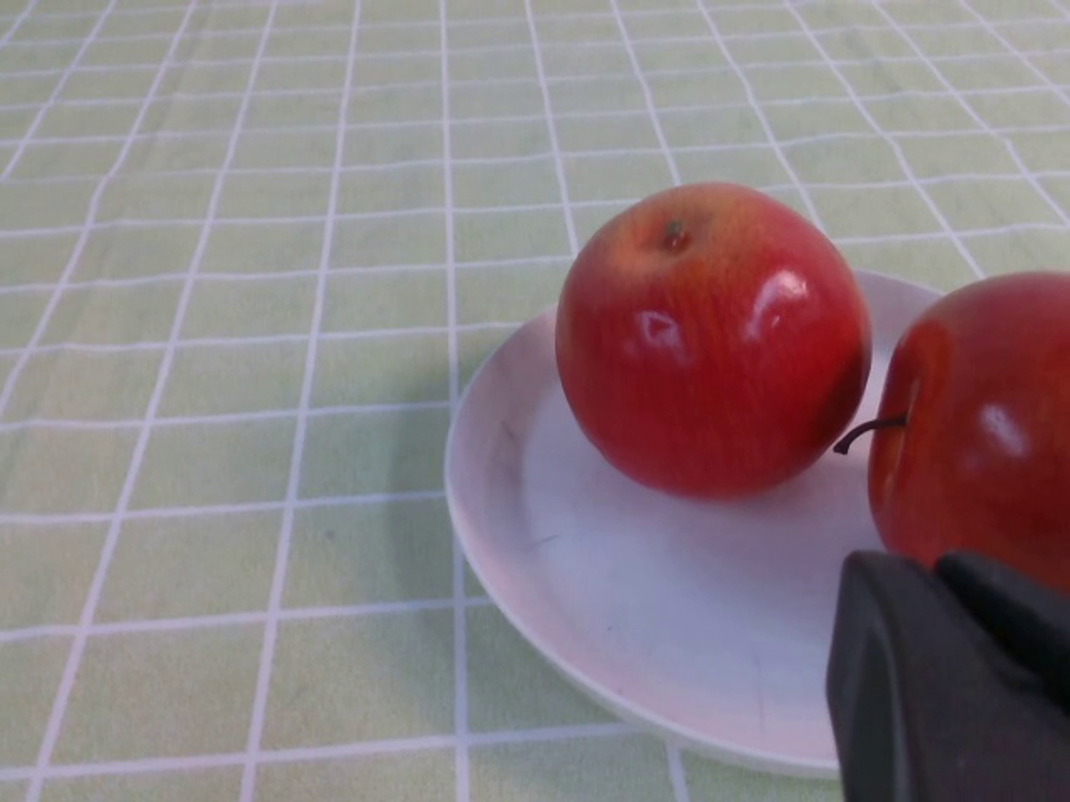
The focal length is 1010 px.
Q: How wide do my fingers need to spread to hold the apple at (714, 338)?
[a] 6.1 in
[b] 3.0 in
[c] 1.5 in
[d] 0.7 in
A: [b] 3.0 in
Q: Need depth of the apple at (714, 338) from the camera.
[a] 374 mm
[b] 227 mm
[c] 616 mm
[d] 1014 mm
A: [b] 227 mm
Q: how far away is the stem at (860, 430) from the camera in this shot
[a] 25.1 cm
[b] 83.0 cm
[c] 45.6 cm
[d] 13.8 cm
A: [a] 25.1 cm
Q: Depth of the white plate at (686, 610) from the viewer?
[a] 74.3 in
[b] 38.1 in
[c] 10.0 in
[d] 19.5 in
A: [c] 10.0 in
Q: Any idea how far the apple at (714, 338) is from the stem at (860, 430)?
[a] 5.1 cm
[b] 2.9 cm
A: [a] 5.1 cm
